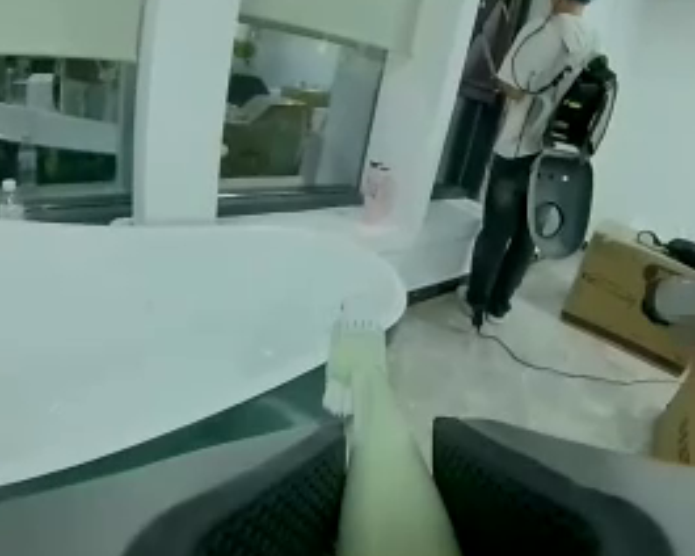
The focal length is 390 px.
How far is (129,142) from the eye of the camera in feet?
4.38

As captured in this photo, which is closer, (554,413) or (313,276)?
(313,276)

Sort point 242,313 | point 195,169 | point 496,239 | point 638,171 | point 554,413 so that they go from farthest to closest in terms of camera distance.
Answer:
point 638,171 → point 496,239 → point 554,413 → point 242,313 → point 195,169

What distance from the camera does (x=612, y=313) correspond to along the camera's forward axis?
1877 mm

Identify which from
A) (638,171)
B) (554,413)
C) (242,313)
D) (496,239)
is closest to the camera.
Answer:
(242,313)

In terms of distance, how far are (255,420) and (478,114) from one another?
212.5 cm

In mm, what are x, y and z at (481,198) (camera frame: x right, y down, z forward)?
(847, -499, 2373)

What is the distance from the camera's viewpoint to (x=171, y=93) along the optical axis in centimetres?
89.1

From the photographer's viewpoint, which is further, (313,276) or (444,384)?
(444,384)

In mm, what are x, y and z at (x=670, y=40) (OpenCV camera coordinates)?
(2532, -1823, 2156)

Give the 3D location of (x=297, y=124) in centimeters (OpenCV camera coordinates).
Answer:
(-21.8, -63.5, 157.2)

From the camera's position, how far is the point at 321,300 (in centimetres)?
121.5

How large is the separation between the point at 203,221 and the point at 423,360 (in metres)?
1.00

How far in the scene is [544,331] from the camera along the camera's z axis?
1.93m

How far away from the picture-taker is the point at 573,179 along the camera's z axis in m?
1.47

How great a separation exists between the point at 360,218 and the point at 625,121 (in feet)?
8.52

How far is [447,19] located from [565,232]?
1023mm

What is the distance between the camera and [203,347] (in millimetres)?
1125

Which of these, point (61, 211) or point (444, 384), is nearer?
point (61, 211)

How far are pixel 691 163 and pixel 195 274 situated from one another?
344.8 cm

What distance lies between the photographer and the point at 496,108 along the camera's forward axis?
6.858ft

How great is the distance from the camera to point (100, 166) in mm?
1351

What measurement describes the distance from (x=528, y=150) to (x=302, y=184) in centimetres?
99.8
